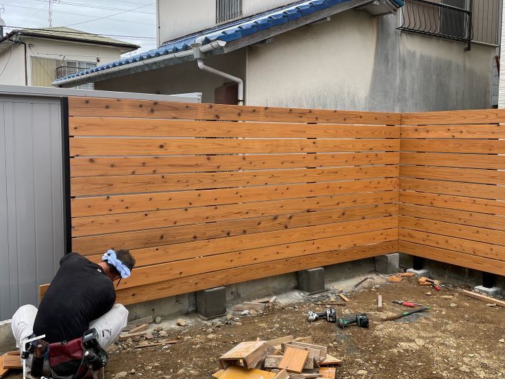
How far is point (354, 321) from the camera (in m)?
5.699
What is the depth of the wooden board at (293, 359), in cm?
424.2
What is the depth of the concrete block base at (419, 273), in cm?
777.3
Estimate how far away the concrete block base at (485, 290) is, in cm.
683.2
